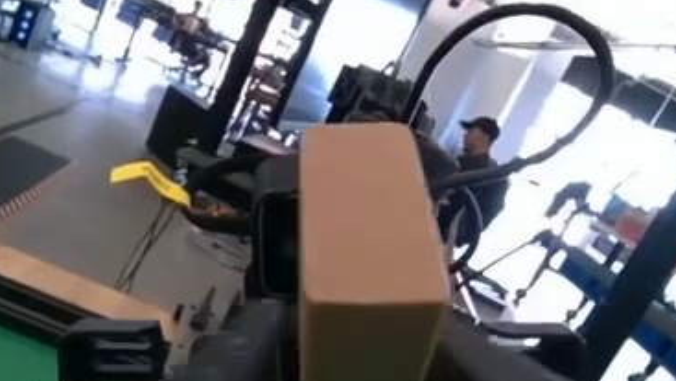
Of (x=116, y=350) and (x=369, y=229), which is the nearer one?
(x=369, y=229)

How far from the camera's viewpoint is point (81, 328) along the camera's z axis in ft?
0.67

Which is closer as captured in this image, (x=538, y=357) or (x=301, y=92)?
(x=538, y=357)

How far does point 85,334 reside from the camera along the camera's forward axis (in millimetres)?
203

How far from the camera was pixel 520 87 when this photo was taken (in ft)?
14.01

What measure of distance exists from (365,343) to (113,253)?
2848mm

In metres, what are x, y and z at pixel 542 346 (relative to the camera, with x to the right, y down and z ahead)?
(0.072, 0.056, 0.216)

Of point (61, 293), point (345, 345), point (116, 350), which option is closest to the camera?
point (345, 345)

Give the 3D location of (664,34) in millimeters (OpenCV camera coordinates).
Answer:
(2013, -966, 3966)

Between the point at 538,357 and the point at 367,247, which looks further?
the point at 538,357

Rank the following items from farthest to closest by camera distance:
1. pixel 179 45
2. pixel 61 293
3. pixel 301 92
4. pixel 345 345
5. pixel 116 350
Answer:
pixel 179 45 → pixel 301 92 → pixel 61 293 → pixel 116 350 → pixel 345 345

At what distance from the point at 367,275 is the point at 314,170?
18mm

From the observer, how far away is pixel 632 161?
4.08 meters

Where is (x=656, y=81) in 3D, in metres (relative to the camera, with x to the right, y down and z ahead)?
(2.140, -0.726, 4.291)

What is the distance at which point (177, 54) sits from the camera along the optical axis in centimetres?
485.6

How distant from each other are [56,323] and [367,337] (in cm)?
66.5

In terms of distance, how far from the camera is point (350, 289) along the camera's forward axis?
70 mm

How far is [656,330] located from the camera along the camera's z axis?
300.1 cm

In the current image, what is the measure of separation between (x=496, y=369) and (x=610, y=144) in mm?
4438

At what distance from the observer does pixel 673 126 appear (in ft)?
14.01

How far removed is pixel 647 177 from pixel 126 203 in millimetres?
3245

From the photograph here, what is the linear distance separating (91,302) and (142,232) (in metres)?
2.43

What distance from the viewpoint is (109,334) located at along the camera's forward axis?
8.09 inches
